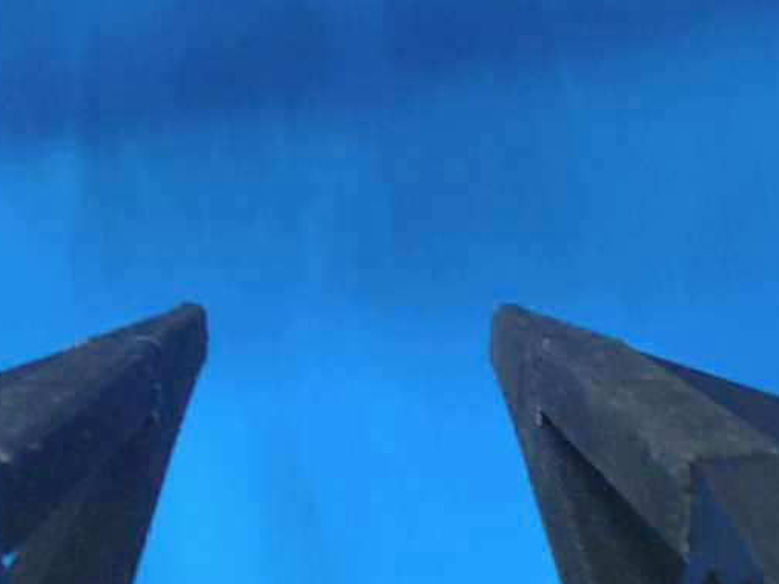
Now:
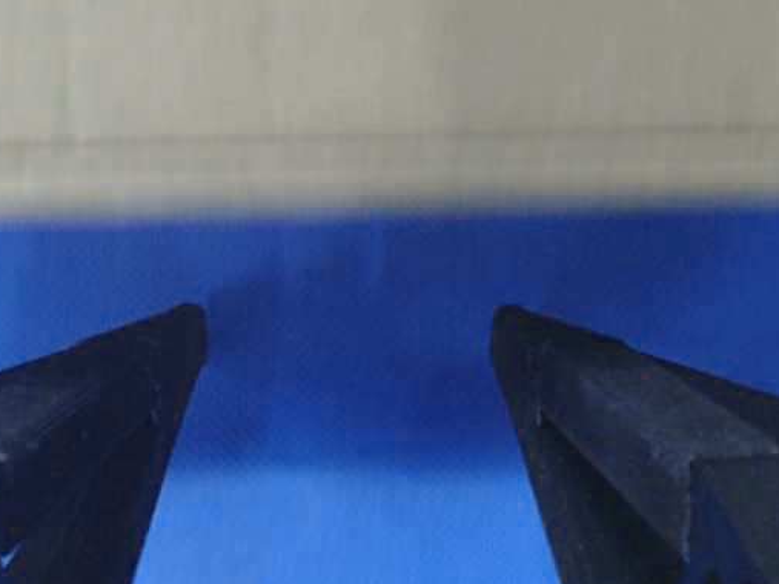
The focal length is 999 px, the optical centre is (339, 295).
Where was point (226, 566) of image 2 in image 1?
[222, 237]
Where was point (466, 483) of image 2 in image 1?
[435, 133]
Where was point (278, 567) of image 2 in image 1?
[271, 234]
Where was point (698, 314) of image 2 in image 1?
out of view
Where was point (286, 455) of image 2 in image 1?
[264, 123]
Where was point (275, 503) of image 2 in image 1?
[260, 170]
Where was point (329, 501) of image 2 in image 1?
[310, 164]
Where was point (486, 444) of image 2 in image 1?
[448, 93]
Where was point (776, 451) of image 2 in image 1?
on the gripper
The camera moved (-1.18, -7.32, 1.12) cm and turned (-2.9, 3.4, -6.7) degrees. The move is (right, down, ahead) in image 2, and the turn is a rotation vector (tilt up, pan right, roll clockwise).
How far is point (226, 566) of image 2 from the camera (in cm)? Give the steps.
In image 1: (222, 237)
Lens distortion: small
Corrected for the turn = (222, 237) rotated by (2.9, -3.4, 6.7) degrees = (172, 169)
Parallax in y = 169 - 566 = -397 px
Pixels from centre = 169 - 295 = -126 px
Depth = (focal length * move down - pixels from centre * move ahead) / parallax = (999 * (-7.32) - (-126) * 1.12) / (-397) = (-7312.68 - (-141.12)) / (-397) = -7171.56 / (-397) = 18.1 cm
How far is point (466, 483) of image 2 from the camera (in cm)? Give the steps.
In image 1: (435, 133)
Lens distortion: small
Corrected for the turn = (435, 133) rotated by (2.9, -3.4, 6.7) degrees = (397, 91)
Parallax in y = 91 - 483 = -392 px
Pixels from centre = 91 - 295 = -204 px
Depth = (focal length * move down - pixels from centre * move ahead) / parallax = (999 * (-7.32) - (-204) * 1.12) / (-392) = (-7312.68 - (-228.48)) / (-392) = -7084.2 / (-392) = 18.1 cm
